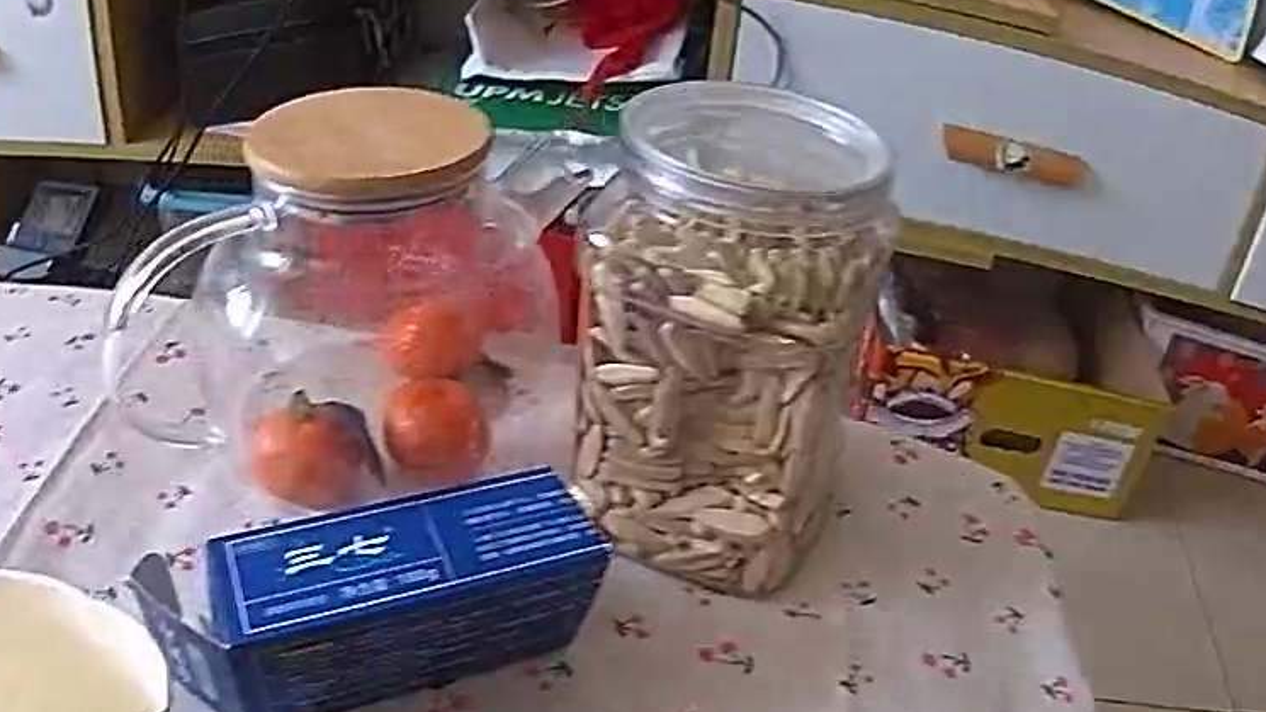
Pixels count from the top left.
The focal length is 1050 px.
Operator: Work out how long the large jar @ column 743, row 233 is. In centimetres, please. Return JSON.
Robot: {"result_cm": 16.6}
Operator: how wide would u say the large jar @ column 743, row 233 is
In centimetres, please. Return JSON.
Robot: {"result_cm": 8.5}
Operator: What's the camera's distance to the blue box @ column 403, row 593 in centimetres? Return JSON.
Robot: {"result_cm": 27.9}
